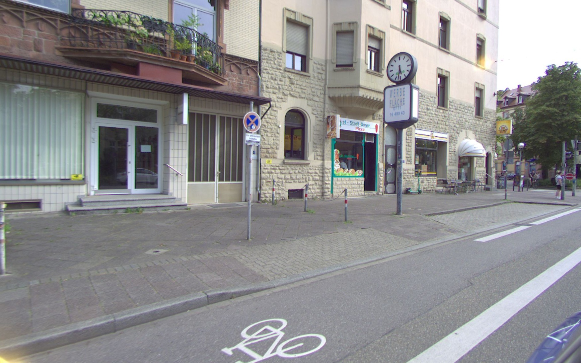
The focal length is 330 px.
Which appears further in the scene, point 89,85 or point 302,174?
point 302,174

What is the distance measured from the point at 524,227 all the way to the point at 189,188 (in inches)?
415

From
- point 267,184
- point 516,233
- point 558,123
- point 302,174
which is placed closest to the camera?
point 516,233

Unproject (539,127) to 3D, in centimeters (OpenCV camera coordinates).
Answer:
(2894, -600, 3785)

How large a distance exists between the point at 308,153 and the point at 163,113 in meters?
5.85

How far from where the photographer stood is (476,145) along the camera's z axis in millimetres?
21171

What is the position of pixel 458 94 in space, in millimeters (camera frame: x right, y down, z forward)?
(10892, -5466, 21157)

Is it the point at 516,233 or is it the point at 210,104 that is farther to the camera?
the point at 210,104

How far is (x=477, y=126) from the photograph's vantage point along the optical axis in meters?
22.7

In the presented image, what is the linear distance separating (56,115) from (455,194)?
59.3 feet

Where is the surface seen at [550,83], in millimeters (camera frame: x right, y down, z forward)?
(28201, -10205, 35192)

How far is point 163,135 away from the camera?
1088 centimetres

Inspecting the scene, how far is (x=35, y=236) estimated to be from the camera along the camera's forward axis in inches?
239

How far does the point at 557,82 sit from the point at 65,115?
44463mm

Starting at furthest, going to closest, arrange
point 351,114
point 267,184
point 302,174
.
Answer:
point 351,114 > point 302,174 > point 267,184

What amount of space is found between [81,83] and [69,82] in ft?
0.85

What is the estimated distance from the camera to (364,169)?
15.8 metres

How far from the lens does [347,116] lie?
15.0m

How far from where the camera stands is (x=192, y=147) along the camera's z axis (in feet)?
36.4

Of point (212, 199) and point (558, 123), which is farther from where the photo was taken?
point (558, 123)

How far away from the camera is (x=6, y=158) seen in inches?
320

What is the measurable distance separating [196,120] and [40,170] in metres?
4.53

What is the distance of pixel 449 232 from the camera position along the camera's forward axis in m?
8.63
